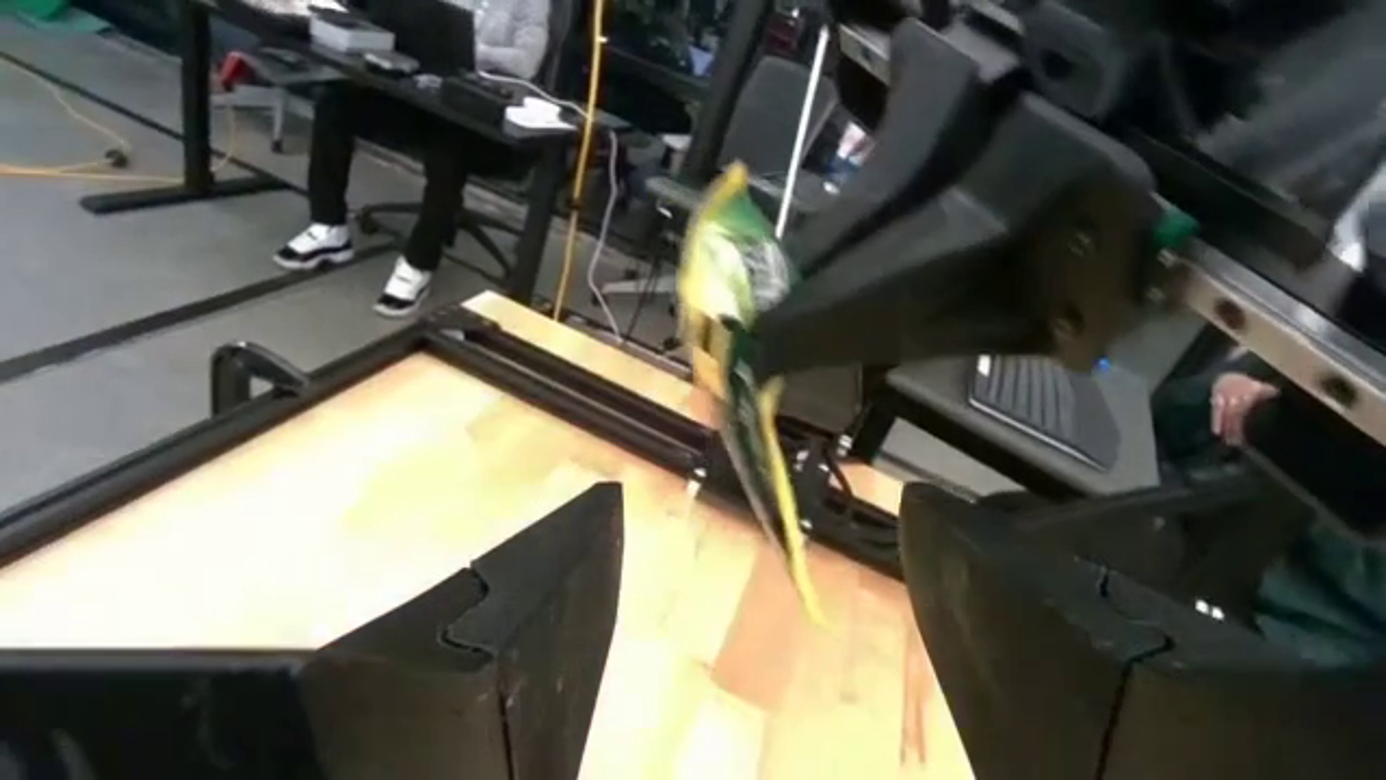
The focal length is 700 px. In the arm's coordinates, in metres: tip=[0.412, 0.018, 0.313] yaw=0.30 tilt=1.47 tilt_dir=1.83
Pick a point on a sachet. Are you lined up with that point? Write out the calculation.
Sachet: pixel (746, 371)
Where the gripper would land, going straight down: below the image
Error right in the image ≈ -0.003 m
Error up in the image ≈ 0.045 m
Image right, in the arm's axes = (cos(yaw), sin(yaw)) = (cos(0.30), sin(0.30)) = (0.955, 0.296)
Image up, in the arm's axes = (-sin(yaw), cos(yaw)) = (-0.296, 0.955)
Move = error right · image right + error up · image up = -0.003 · (0.955, 0.296) + 0.045 · (-0.296, 0.955) = (-0.016, 0.042) m
New position = tip + move = (0.412, 0.018) + (-0.016, 0.042) = (0.396, 0.060) m
Length of the move = √((-0.016)² + 0.042²) = 0.045 m
Lined up (within 0.02 m)? 0.045 ≥ 0.02, so no
